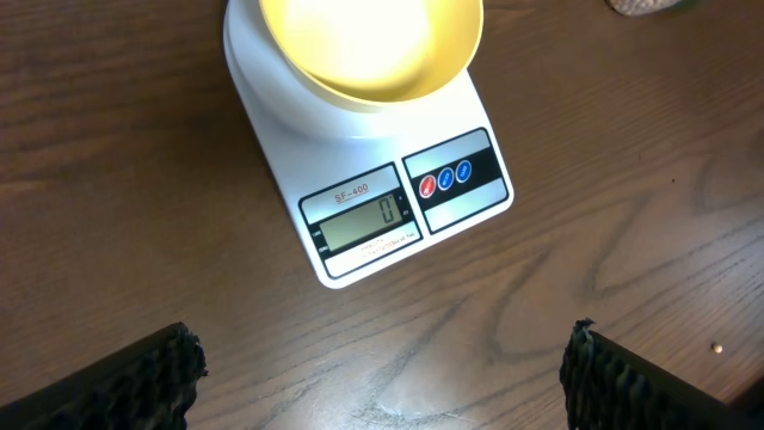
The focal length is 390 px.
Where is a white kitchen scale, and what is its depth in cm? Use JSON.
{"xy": [390, 174], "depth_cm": 25.4}
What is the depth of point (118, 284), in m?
0.23
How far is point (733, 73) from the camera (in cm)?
36.8
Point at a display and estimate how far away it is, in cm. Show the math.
Pixel: (375, 215)
Edges: (325, 237), (396, 206)
Size in the image = √((396 - 325)² + (237 - 206)²) = 77 px
Actual size ≈ 5.0 cm
Depth = focal length · actual size / size in the image = 390 · 5.0 / 77 = 25.3 cm
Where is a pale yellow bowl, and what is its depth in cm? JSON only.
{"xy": [380, 49], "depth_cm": 23.6}
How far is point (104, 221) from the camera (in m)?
0.23
